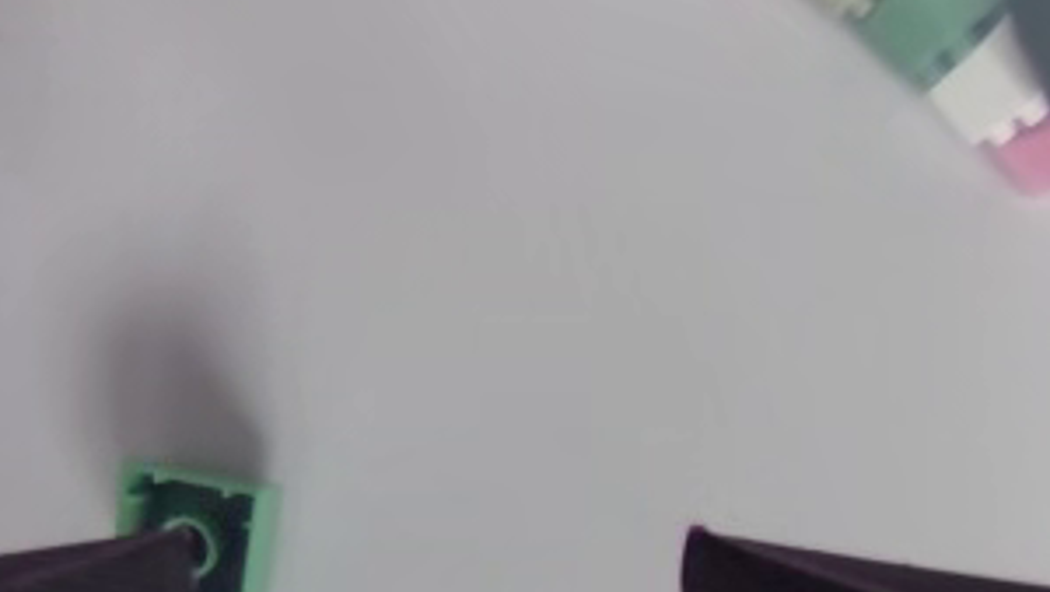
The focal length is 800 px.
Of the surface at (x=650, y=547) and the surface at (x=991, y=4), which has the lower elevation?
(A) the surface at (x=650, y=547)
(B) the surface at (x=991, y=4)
A
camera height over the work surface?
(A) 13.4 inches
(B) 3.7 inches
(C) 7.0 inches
C
